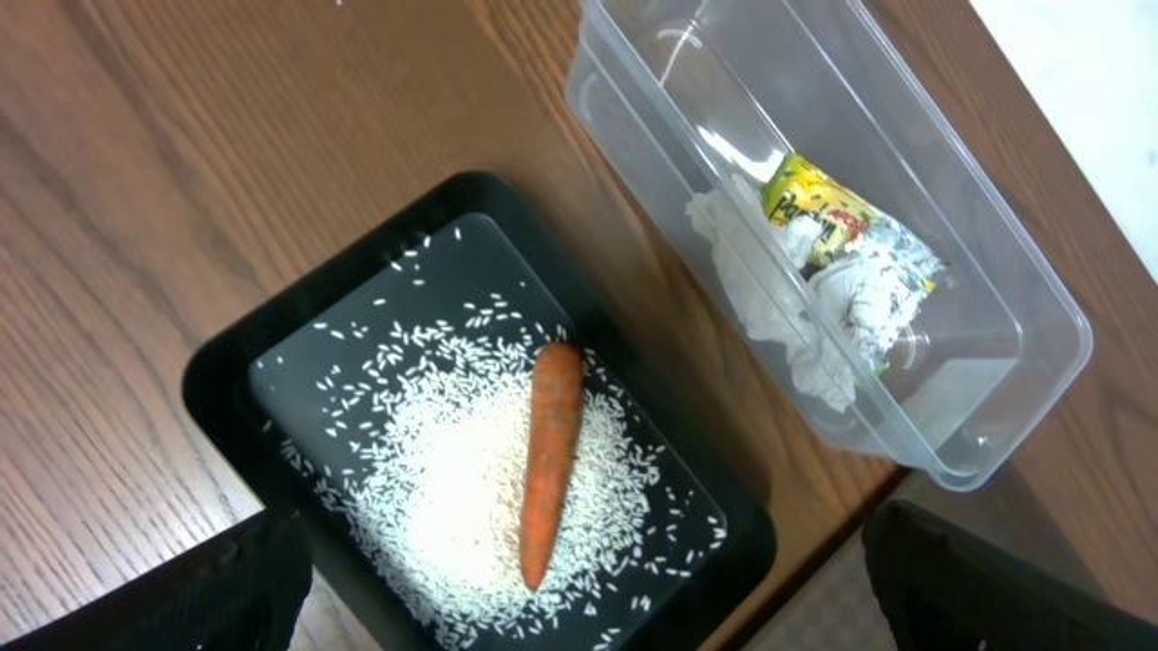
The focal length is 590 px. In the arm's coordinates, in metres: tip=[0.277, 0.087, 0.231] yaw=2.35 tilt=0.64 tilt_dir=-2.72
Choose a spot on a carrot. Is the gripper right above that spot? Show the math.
Carrot: at (556, 382)
Spot straight below the gripper: (469, 445)
Gap right in the image ≈ 0.042 m
Gap up in the image ≈ 0.034 m
Image right, in the arm's axes = (cos(yaw), sin(yaw)) = (cos(2.35), sin(2.35)) = (-0.703, 0.711)
Image up, in the arm's axes = (-sin(yaw), cos(yaw)) = (-0.711, -0.703)
Move = gap right × image right + gap up × image up = 0.042 × (-0.703, 0.711) + 0.034 × (-0.711, -0.703) = (-0.054, 0.006) m
Target = tip + move = (0.277, 0.087) + (-0.054, 0.006) = (0.223, 0.093) m
Length of the move = √((-0.054)² + 0.006²) = 0.054 m
Lined up (within 0.02 m)? 0.054 ≥ 0.02, so no
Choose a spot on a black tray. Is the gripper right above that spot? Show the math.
Black tray: at (246, 389)
Spot straight below the gripper: (469, 445)
Gap right in the image ≈ -0.115 m
Gap up in the image ≈ 0.029 m
Image right, in the arm's axes = (cos(yaw), sin(yaw)) = (cos(2.35), sin(2.35)) = (-0.703, 0.711)
Image up, in the arm's axes = (-sin(yaw), cos(yaw)) = (-0.711, -0.703)
Move = gap right × image right + gap up × image up = -0.115 × (-0.703, 0.711) + 0.029 × (-0.711, -0.703) = (0.060, -0.102) m
Target = tip + move = (0.277, 0.087) + (0.060, -0.102) = (0.337, -0.015) m
Length of the move = √(0.060² + (-0.102)²) = 0.118 m
Lined up (within 0.02 m)? 0.118 ≥ 0.02, so no
